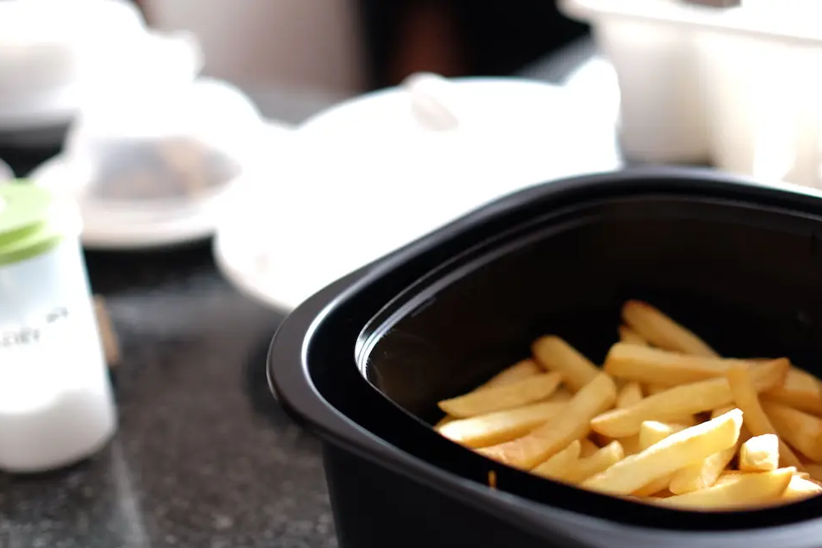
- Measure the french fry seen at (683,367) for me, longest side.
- 6.0 cm
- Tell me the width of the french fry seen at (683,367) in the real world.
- 1.0 cm
